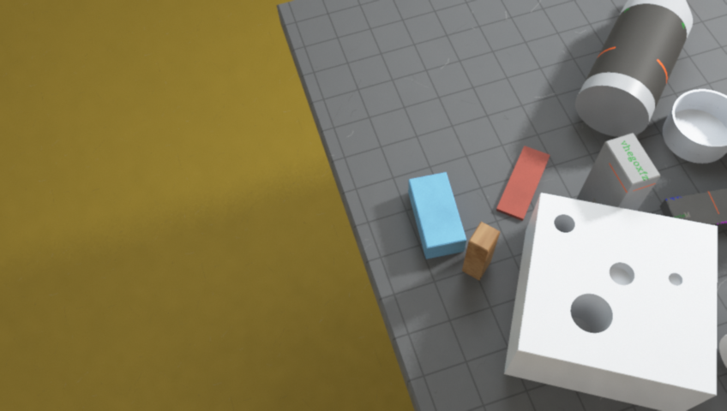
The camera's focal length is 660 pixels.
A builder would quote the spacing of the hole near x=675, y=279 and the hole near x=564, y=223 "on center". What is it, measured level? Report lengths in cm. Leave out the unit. 8.2
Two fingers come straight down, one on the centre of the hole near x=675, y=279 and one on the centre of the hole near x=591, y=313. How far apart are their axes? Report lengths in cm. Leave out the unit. 6.5
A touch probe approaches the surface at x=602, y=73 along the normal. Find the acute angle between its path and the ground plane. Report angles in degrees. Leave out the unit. 49
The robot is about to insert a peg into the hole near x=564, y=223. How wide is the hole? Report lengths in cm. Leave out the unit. 1.5
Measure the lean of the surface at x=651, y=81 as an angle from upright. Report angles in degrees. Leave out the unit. 52
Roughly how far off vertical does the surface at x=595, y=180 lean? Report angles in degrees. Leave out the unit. 0
